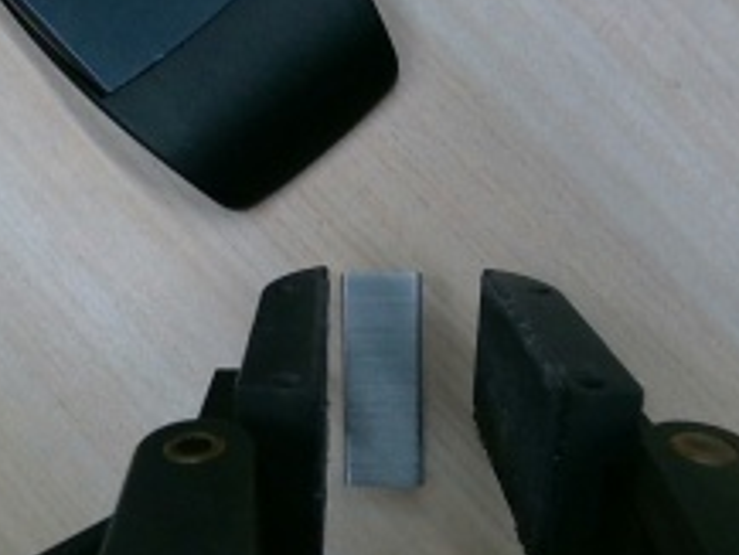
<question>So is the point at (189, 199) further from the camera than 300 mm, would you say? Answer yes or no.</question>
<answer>no</answer>
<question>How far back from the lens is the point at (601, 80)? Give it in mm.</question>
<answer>127 mm</answer>
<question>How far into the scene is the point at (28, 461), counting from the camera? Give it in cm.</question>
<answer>13.0 cm</answer>
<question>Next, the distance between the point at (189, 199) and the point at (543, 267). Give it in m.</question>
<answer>0.062 m</answer>
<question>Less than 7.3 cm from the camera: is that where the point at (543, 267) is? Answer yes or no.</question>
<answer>no</answer>
